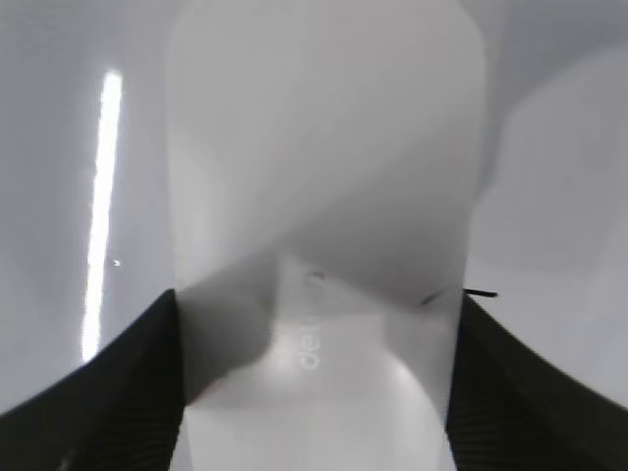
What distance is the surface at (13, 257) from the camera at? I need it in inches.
Roughly 9 inches from the viewpoint.
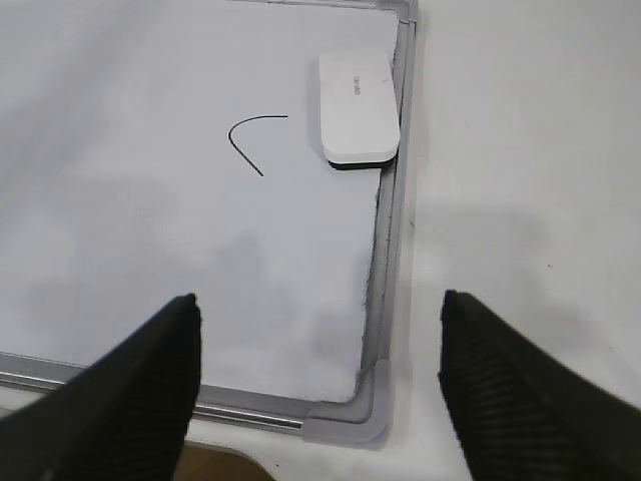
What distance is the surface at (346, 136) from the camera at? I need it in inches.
Roughly 15 inches from the viewpoint.
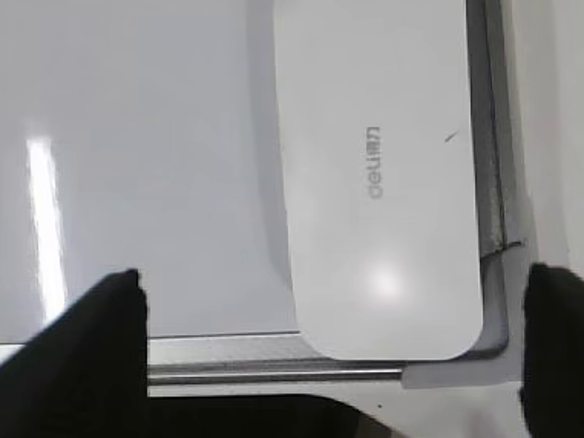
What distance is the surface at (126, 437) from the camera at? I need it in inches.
Roughly 4 inches from the viewpoint.
